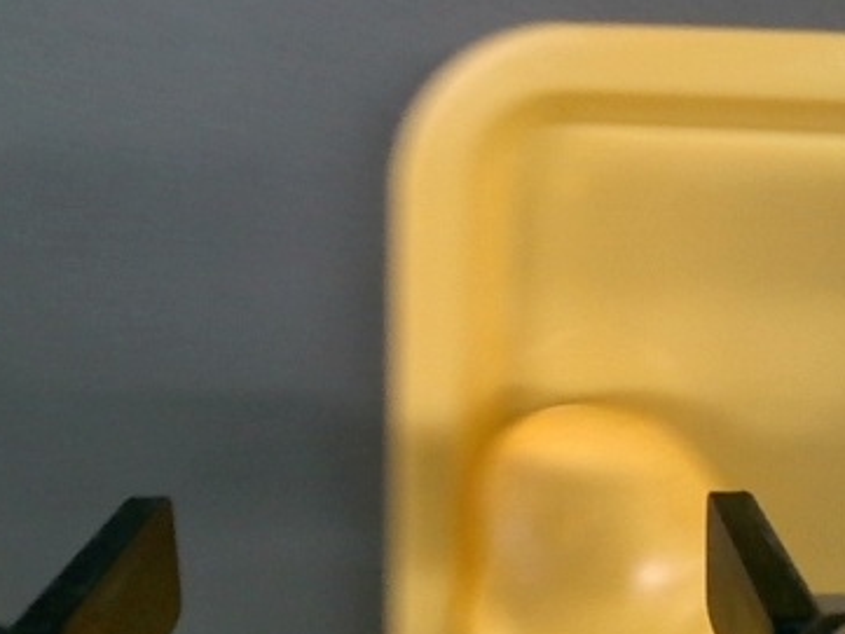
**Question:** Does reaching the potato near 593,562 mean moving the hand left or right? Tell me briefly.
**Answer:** The potato near 593,562 is positioned to the gripper's right.

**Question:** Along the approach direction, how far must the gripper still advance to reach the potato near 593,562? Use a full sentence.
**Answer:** Measured along the approach axis, the fingertips are short of the potato near 593,562 by 0.028 metres.

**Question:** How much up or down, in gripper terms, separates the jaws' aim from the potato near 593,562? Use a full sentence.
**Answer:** According to the wrist camera, the potato near 593,562 sits relative to the claw's center line at 0.015 metres down.

